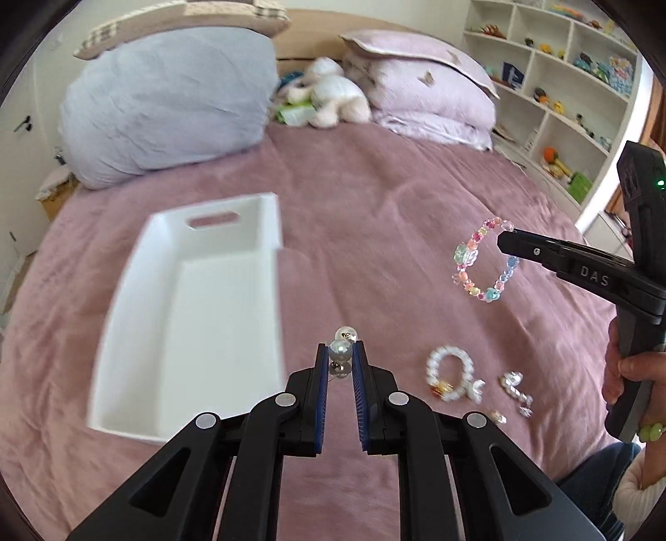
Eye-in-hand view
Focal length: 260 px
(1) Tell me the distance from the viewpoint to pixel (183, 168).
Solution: I'd say 52.2 cm.
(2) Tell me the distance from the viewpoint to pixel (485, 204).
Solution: I'd say 57.1 cm.
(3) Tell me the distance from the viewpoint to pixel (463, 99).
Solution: I'd say 66.7 cm.
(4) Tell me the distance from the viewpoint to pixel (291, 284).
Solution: I'd say 33.9 cm.
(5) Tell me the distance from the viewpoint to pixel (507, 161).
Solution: I'd say 85.9 cm.
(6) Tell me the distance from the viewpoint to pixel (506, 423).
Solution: I'd say 22.5 cm.
